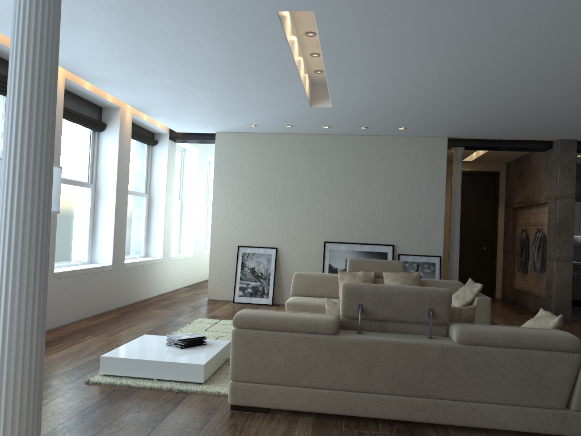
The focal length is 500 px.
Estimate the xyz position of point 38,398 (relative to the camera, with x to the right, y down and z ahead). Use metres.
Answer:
(-0.91, 0.65, 1.82)

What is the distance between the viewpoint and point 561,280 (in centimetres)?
818

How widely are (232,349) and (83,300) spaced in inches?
151

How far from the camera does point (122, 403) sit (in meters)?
3.65

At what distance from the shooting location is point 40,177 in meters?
1.80

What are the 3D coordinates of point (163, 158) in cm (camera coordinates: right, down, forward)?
(-238, -111, 940)

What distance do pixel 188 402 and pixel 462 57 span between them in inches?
151

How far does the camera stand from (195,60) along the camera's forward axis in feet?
16.9

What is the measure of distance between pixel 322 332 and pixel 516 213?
8.43 m

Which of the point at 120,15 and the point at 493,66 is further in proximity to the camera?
the point at 493,66

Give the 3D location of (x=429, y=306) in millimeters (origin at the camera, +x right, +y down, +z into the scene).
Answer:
(994, 636, 3605)

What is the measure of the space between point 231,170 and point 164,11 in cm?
501

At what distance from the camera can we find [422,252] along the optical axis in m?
8.47

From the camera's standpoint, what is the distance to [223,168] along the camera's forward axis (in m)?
8.96

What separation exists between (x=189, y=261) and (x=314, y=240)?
3411 mm

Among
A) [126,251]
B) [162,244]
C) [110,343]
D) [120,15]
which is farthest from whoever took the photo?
[162,244]

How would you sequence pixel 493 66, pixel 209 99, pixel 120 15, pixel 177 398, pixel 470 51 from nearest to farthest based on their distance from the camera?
pixel 177 398 < pixel 120 15 < pixel 470 51 < pixel 493 66 < pixel 209 99

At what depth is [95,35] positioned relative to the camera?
15.0ft

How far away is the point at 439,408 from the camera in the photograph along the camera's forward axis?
340 centimetres

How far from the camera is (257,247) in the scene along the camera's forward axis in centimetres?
882

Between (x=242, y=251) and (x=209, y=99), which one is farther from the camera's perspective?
(x=242, y=251)

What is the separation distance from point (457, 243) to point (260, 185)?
3598 millimetres
